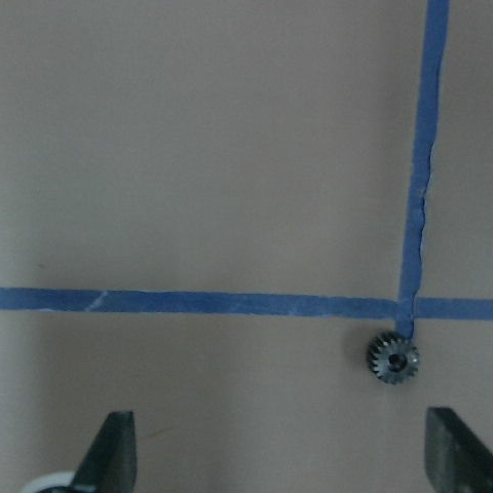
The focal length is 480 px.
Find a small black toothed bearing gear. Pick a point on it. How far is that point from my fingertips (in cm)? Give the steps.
Where the fingertips would meet: pixel (276, 419), depth ≈ 16.0 cm
Small black toothed bearing gear: pixel (393, 356), depth ≈ 21.8 cm
Forward = object depth − fingertip depth = 21.8 − 16.0 = 5.8 cm
Right of the fingertips ≈ 5.8 cm
Down from the fingertips ≈ -0.8 cm
Straight-line distance = √(forward² + right² + down²) = √(5.8² + 5.8² + (-0.8)²) = 8.2 cm
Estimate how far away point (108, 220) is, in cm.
20.8
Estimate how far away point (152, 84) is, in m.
0.202
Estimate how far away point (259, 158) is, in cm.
20.8
